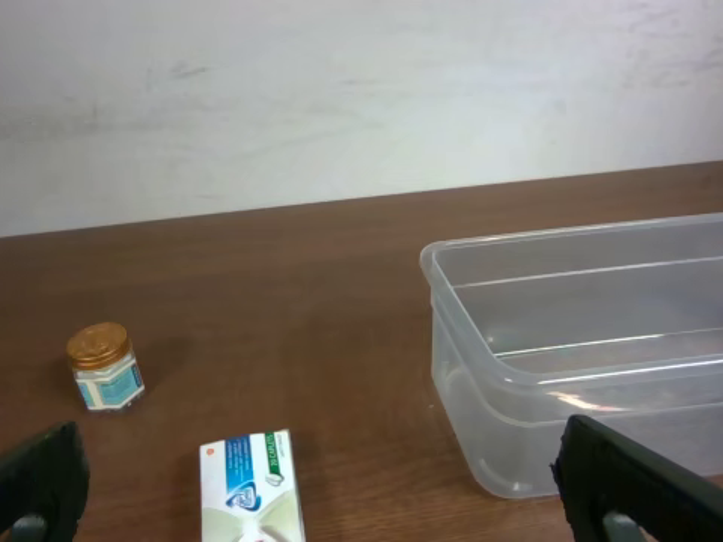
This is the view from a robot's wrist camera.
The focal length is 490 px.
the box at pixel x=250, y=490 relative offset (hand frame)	Left by 1.5 inches / down by 5.4 inches / forward by 4.1 inches.
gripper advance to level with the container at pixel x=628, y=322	8.9 inches.
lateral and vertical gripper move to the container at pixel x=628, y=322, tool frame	Right by 8.5 inches / down by 4.4 inches.
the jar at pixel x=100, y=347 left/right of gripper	Left.
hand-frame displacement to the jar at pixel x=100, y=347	Left by 5.9 inches / down by 4.5 inches / forward by 7.7 inches.
